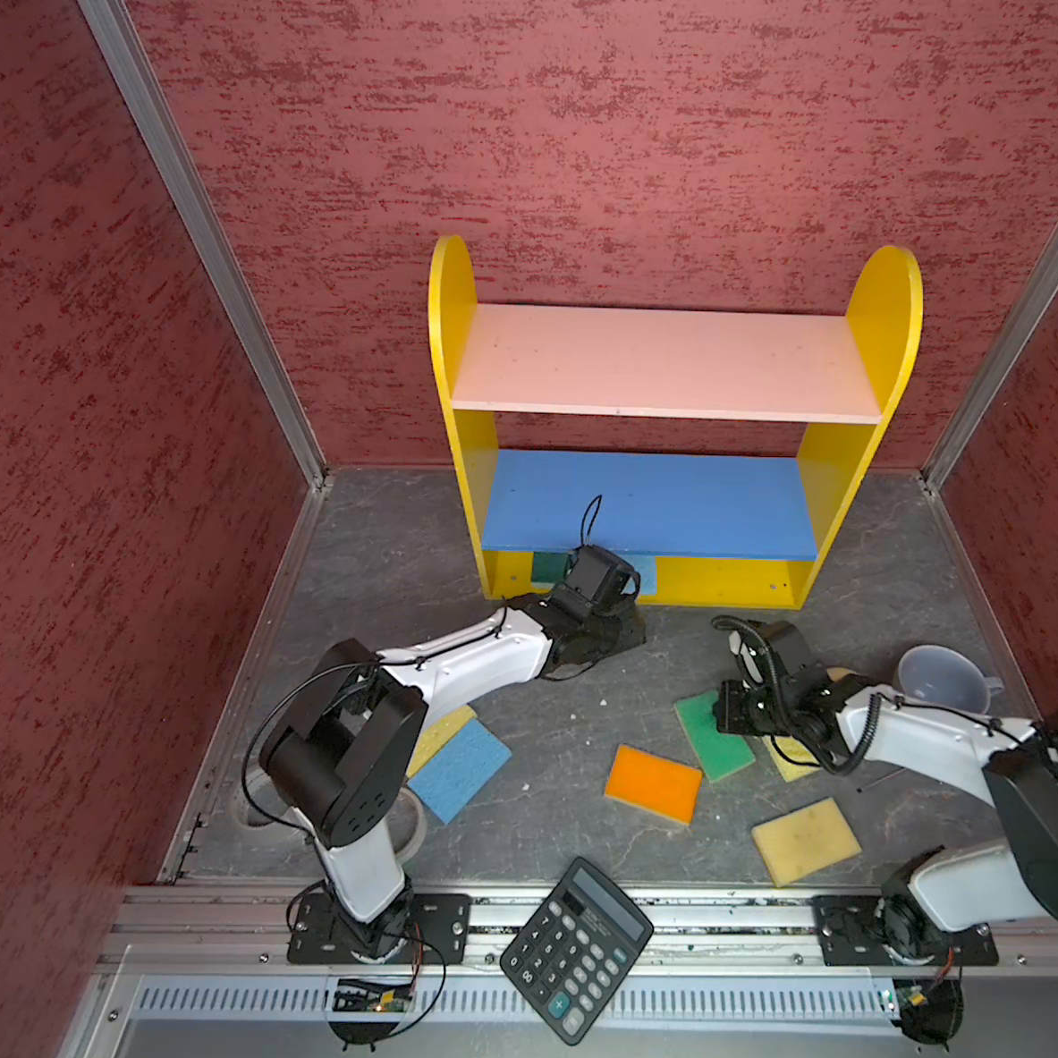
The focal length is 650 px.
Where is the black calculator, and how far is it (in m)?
(569, 961), 0.714 m
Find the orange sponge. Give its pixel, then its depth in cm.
(652, 783), 85.6 cm
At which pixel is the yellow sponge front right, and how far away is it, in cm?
(796, 845), 80.5 cm
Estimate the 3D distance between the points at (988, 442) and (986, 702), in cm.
48.6
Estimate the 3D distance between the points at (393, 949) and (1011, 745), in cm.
66.2
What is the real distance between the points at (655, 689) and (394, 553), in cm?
49.9
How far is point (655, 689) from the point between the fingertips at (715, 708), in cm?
9.2
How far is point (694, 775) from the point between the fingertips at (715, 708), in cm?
10.1
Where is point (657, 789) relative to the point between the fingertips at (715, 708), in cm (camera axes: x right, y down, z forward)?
-8.9, 8.8, -6.6
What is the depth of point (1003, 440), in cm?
108.5
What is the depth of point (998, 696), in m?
0.884
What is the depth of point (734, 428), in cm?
119.8
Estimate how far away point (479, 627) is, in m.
0.604
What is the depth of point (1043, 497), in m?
0.986
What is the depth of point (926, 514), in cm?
120.2
